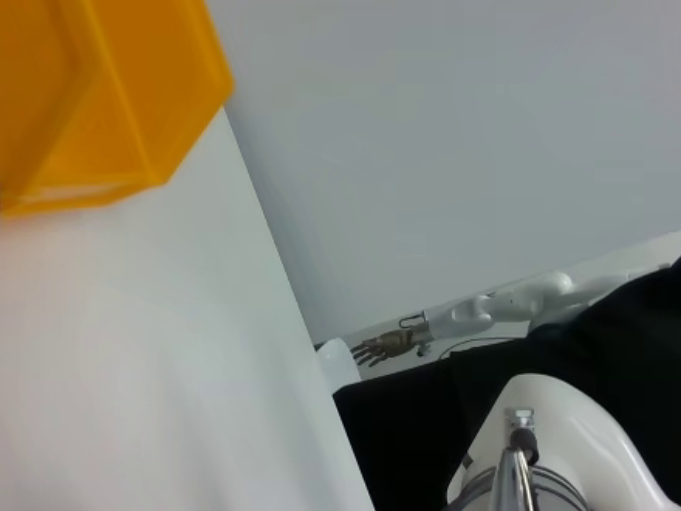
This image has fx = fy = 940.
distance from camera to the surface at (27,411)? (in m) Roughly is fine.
0.45 metres
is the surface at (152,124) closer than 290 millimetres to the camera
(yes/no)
no
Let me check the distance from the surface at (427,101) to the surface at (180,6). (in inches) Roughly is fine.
14 inches
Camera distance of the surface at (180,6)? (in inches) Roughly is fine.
20 inches
